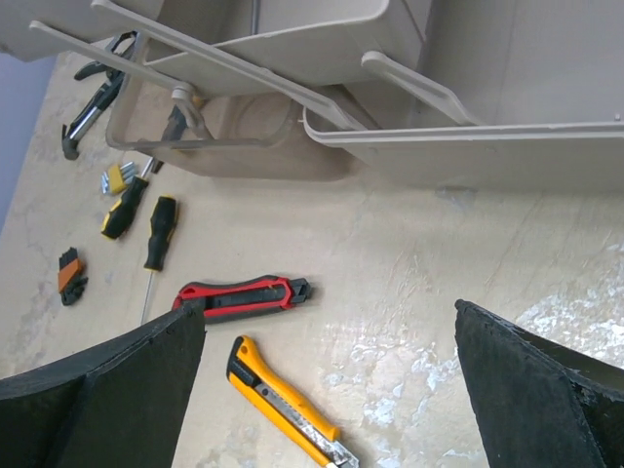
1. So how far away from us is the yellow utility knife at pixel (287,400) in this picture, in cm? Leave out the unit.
32.0
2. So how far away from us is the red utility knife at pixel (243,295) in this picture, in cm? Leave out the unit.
37.5
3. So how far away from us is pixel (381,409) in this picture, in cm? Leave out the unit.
29.4
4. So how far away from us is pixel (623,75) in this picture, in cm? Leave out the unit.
26.5
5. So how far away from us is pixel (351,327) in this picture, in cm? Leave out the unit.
32.4
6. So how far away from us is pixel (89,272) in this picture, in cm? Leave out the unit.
54.4
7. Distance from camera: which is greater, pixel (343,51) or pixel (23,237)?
pixel (23,237)
